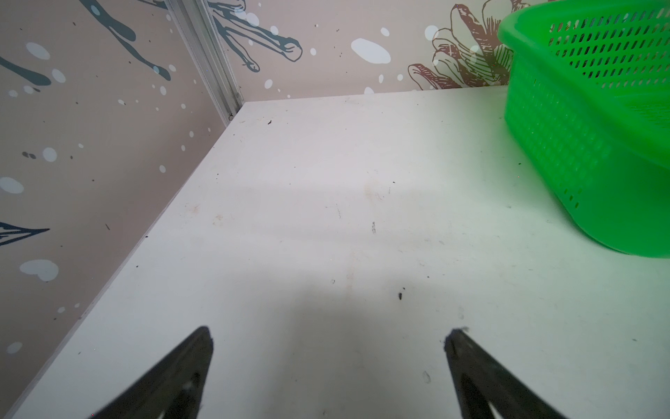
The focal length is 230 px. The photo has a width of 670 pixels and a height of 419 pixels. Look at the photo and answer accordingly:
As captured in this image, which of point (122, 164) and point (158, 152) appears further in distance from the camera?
point (158, 152)

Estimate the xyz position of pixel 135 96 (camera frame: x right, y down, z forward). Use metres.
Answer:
(-0.257, -0.134, 0.307)

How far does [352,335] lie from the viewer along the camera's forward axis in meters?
0.162

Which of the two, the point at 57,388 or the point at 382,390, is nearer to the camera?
the point at 382,390

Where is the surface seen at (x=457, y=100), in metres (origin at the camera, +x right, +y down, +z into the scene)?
(0.181, -0.143, 0.339)

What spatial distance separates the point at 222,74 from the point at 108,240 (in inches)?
12.39

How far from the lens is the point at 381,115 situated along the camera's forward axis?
13.56 inches

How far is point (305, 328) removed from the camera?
0.169m

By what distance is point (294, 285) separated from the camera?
191 mm

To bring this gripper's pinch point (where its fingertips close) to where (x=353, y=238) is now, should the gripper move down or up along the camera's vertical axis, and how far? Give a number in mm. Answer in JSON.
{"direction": "up", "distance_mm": 23}

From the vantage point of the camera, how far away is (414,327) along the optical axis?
160 mm

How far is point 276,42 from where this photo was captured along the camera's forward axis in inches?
15.79

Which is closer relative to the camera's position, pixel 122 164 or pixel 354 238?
pixel 354 238

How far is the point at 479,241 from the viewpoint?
19.4cm

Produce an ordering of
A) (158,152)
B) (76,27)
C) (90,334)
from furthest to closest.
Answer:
(158,152) → (76,27) → (90,334)

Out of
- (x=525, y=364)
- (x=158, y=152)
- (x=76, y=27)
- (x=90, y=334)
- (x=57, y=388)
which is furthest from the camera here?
(x=158, y=152)

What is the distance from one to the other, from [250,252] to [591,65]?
0.428 metres

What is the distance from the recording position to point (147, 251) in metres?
0.240

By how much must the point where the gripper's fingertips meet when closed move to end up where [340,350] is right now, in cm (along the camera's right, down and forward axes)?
(0.6, 4.0, 6.2)

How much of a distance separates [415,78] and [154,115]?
0.407 metres

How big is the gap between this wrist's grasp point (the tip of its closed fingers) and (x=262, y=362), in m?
0.093

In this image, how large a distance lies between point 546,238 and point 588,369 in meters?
0.087

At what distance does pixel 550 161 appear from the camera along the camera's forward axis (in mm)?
207

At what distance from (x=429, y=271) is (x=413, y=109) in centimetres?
24.3

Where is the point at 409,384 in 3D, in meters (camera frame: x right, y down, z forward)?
(0.046, 0.100, 0.141)

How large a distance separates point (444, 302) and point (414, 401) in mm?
61

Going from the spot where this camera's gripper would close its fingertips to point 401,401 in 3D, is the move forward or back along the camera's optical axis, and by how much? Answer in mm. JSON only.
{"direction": "forward", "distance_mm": 41}
